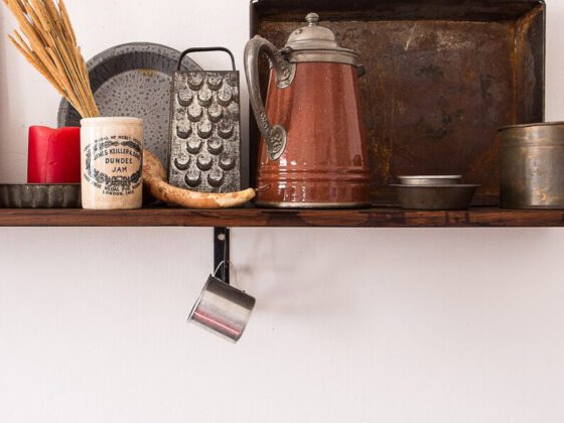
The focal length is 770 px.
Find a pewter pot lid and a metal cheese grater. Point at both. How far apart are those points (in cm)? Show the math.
Pewter pot lid: at (316, 45), depth ~ 108.2 cm
Metal cheese grater: at (204, 128), depth ~ 113.2 cm
Offset in the image plane ~ 19.0 cm
Depth offset = 113.2 - 108.2 = 5.0 cm
Straight-line distance = sqrt(offset in the image plane**2 + depth offset**2) = sqrt(19.0**2 + 5.0**2) = 19.6 cm
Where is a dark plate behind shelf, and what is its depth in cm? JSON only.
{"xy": [135, 89], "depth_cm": 125.3}
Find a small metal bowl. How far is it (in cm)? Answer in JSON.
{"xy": [35, 195], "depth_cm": 106.7}
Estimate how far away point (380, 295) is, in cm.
130.3
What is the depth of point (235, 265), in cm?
129.8
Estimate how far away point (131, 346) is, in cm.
131.4
